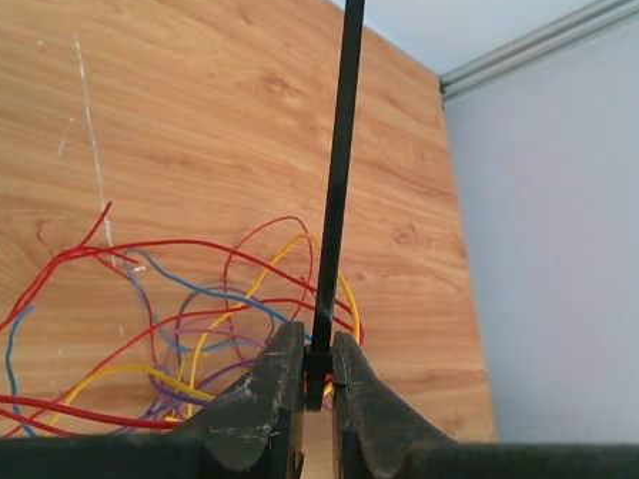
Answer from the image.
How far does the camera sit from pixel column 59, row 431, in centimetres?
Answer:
Roughly 31.4 centimetres
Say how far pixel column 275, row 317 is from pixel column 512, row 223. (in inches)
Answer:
Roughly 19.2 inches
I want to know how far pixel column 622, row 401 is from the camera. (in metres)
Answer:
Roughly 0.700 metres
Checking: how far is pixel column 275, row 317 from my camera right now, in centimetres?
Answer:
Roughly 47.6 centimetres
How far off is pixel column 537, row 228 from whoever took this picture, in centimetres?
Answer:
Roughly 80.5 centimetres
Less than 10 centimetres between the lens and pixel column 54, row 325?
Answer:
No
